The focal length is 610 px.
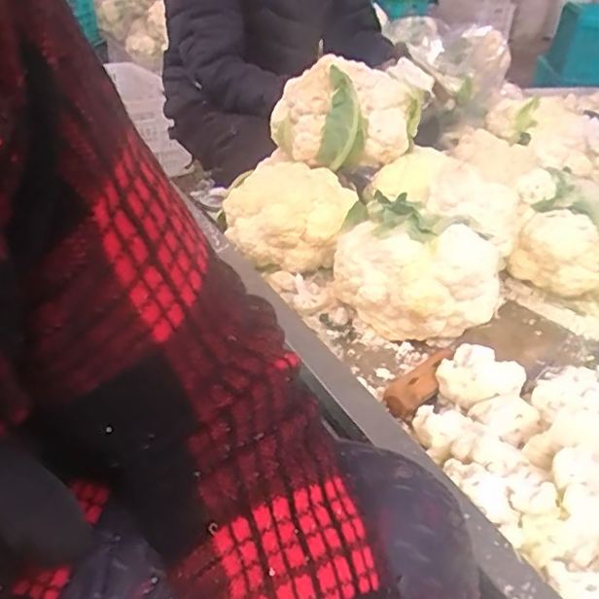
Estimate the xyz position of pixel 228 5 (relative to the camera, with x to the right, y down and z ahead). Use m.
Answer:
(-0.126, -0.520, 1.072)

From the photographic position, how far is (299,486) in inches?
11.56

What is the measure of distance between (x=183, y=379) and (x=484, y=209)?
50.3 centimetres

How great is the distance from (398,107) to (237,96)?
0.391 metres

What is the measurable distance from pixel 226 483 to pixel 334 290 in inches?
16.73

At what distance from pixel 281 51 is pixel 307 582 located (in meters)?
1.025

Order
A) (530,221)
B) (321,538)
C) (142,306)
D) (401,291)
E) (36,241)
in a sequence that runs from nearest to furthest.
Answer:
(36,241) → (142,306) → (321,538) → (401,291) → (530,221)

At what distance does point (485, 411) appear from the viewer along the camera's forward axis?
54.9 centimetres

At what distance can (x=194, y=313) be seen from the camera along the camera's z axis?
0.891 feet

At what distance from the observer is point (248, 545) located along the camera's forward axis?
277 millimetres

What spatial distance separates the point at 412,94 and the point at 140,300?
2.077ft

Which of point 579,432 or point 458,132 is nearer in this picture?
point 579,432

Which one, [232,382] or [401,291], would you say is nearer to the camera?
[232,382]

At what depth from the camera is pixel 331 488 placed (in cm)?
30.3

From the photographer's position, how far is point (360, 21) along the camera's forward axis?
132.7 centimetres

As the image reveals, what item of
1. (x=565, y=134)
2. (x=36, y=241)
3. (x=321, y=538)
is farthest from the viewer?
(x=565, y=134)

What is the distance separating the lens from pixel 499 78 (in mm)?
1656

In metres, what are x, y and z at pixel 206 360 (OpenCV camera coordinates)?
(-0.044, 0.029, 0.288)

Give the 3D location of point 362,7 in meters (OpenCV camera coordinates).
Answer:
(0.136, -0.632, 1.311)

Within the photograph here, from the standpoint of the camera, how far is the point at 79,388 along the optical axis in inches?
9.86

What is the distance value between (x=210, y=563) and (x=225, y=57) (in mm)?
955

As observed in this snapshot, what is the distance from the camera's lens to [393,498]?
0.339 m

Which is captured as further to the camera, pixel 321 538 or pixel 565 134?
pixel 565 134
